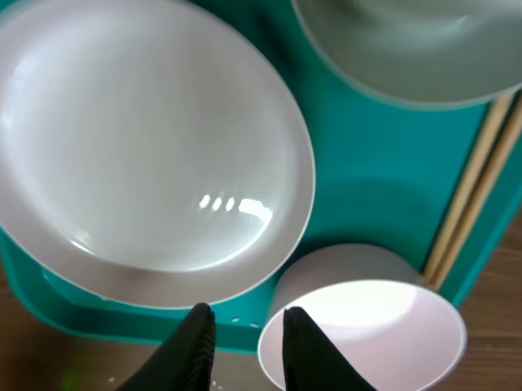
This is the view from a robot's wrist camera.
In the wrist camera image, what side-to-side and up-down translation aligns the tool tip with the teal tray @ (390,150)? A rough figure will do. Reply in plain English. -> Needs 0.07 m to the right and 0.01 m up to point at the teal tray.
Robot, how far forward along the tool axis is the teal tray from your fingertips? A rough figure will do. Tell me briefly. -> 0.11 m in the pointing direction.
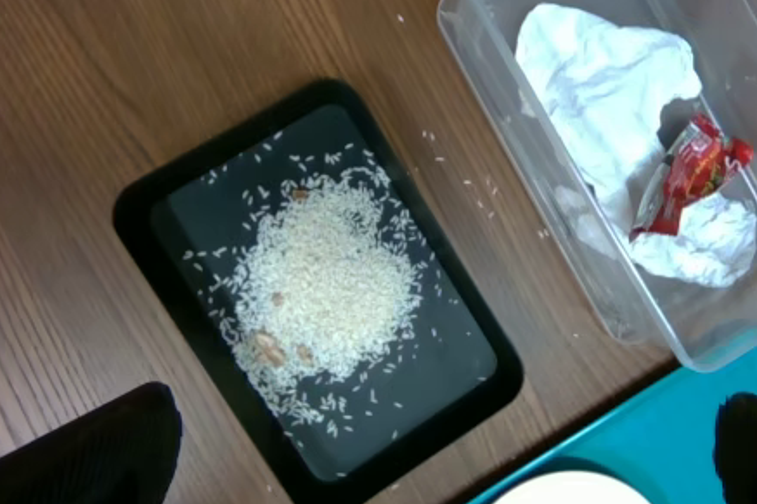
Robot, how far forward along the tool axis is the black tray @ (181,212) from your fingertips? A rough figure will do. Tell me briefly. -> 0.30 m in the pointing direction.
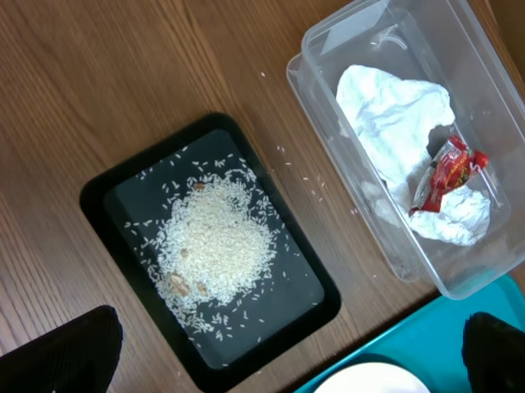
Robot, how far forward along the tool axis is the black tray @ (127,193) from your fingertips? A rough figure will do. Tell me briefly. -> 0.30 m in the pointing direction.
